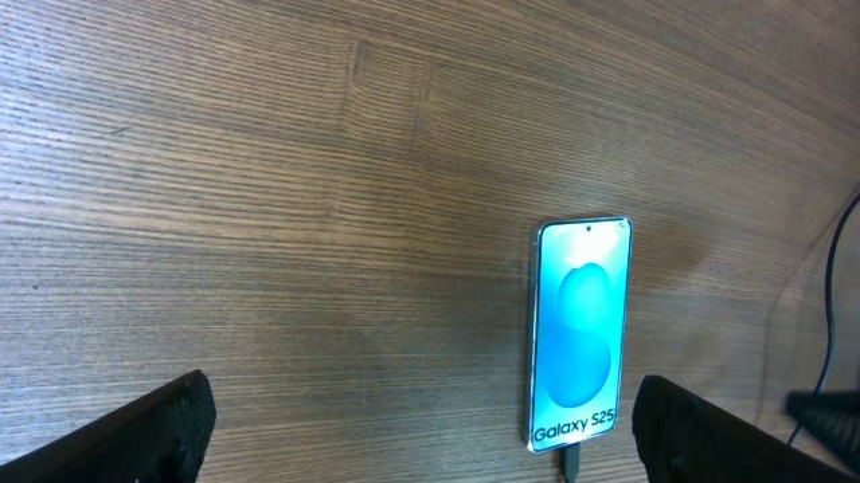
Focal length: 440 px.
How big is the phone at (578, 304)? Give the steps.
Physical size ≈ 14.6 cm
Opposite edges: (572, 444), (583, 218)
Apparent size = √((583 - 572)² + (444 - 218)²) = 226 px
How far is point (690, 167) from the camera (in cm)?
29.5
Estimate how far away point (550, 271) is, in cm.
25.1
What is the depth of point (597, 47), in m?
0.249
